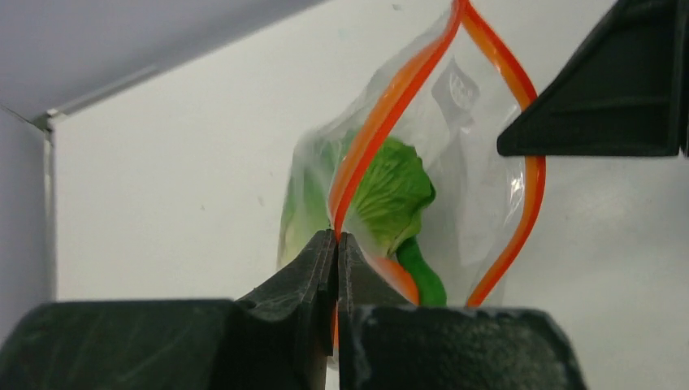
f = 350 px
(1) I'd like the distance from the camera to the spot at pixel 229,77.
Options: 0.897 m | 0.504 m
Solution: 0.504 m
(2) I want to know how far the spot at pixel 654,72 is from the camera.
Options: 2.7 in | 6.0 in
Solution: 6.0 in
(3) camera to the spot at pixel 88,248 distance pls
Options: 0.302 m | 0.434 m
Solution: 0.434 m
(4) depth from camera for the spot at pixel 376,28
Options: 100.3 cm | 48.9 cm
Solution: 48.9 cm
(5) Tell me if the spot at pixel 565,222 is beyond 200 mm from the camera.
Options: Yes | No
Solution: Yes
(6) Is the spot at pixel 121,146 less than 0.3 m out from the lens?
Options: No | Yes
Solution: No
